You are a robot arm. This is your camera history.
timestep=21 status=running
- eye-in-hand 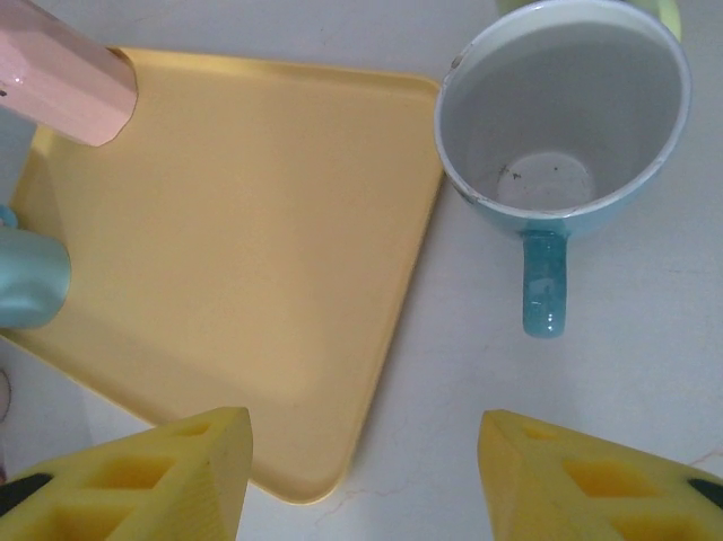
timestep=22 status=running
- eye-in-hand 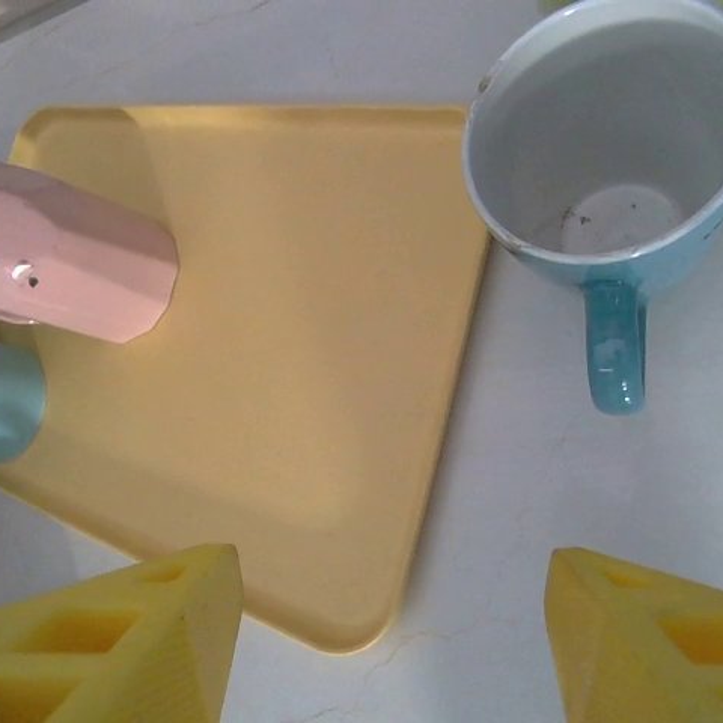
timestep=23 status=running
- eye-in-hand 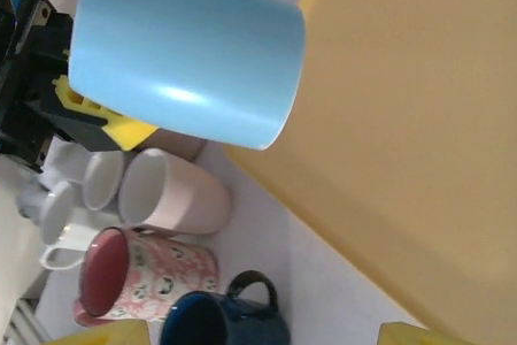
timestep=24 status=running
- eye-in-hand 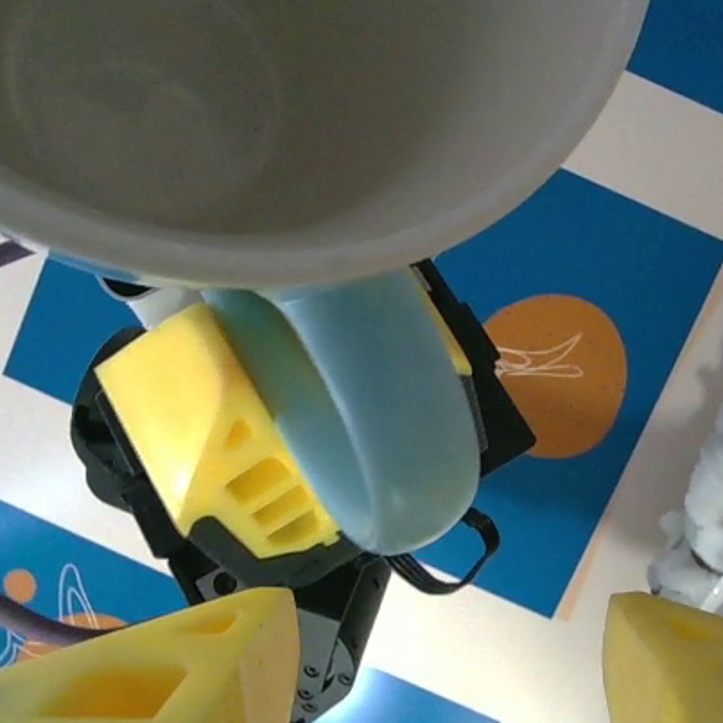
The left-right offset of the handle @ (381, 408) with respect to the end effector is 0.008m to the left.
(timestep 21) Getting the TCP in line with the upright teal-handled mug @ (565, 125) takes 0.099m to the right and 0.038m up.
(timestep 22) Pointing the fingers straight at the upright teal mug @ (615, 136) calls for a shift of 0.085m to the right and 0.048m up.
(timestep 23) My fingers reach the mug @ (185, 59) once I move 0.035m to the left, 0.029m up and 0.138m forward.
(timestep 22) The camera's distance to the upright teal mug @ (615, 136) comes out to 0.224m.
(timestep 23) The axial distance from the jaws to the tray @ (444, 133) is 0.273m.
